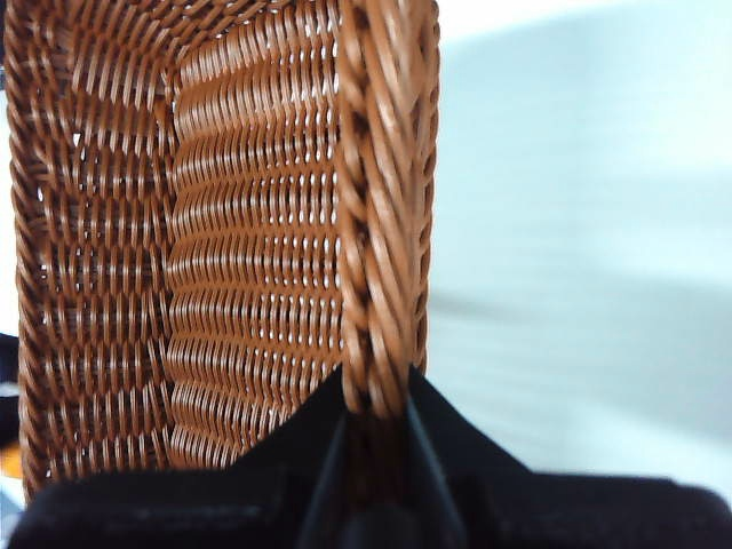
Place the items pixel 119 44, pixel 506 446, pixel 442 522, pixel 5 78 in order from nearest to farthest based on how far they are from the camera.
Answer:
pixel 442 522 < pixel 5 78 < pixel 119 44 < pixel 506 446

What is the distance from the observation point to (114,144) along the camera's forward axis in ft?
0.78

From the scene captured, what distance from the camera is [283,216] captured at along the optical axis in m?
0.20

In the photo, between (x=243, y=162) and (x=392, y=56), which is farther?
(x=243, y=162)

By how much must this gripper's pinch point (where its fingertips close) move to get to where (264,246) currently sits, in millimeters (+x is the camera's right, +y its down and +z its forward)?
(-44, -37, 72)

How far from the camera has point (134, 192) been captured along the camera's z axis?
24.2cm

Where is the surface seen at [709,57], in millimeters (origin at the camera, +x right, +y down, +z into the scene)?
(173, -111, 266)

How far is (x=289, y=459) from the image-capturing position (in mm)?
83

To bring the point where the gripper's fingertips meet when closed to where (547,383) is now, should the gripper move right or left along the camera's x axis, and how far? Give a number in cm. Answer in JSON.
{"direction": "right", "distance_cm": 8.9}

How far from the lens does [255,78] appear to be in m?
0.21

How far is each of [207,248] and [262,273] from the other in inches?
1.52

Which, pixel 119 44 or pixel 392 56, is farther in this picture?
pixel 119 44

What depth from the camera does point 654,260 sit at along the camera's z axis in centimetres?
25.6

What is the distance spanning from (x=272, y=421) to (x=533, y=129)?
0.22m

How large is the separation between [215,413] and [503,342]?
0.508 ft

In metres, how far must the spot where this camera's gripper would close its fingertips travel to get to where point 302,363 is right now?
0.07

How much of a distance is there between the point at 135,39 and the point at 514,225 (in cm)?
21.4

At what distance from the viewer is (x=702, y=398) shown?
0.23m

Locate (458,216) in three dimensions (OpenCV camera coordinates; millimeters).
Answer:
(52, -35, 321)

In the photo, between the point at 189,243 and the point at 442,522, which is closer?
the point at 442,522

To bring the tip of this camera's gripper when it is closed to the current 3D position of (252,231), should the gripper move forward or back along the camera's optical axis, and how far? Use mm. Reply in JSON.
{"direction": "forward", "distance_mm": 77}

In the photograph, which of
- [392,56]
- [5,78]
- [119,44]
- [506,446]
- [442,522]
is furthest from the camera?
[506,446]

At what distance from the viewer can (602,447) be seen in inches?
9.78

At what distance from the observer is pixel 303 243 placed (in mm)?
194

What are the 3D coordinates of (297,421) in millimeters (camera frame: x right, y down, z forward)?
(-14, 28, 96)

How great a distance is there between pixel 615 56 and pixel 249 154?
0.712 feet

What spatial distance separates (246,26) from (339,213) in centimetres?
14.6
